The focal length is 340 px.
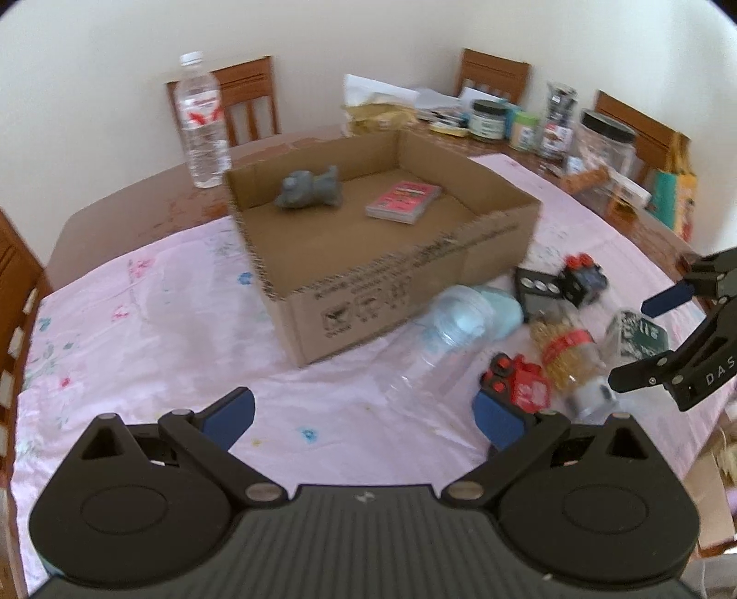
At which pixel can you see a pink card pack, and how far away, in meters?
(402, 202), 0.356 meters

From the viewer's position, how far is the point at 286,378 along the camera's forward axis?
0.246m

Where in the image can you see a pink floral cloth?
[138, 323]

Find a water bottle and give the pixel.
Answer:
[202, 120]

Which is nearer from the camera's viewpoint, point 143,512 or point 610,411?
point 143,512

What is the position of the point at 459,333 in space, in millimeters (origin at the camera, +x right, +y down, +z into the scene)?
(72, 18, 252)

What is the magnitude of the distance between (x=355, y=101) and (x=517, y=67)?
3.255 ft

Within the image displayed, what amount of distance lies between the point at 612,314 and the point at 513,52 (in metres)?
1.365

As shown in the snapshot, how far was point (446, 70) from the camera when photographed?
1.332 meters

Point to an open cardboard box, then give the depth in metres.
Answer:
(382, 295), 0.240 metres

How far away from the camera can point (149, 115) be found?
0.890 meters

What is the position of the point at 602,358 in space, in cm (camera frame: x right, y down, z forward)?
(17.5, 3.6, 20.7)

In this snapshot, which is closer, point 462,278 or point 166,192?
point 462,278

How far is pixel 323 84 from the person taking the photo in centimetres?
114.9

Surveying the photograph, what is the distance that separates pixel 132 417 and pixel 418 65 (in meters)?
1.644

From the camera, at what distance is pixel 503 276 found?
0.315 metres

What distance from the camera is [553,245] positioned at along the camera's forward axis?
1.152 feet

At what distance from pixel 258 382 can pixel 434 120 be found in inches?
25.90

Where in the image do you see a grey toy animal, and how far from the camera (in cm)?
(311, 189), 36.2 cm

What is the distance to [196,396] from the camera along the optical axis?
23.1cm

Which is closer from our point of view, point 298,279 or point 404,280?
point 404,280

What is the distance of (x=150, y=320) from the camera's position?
11.13 inches
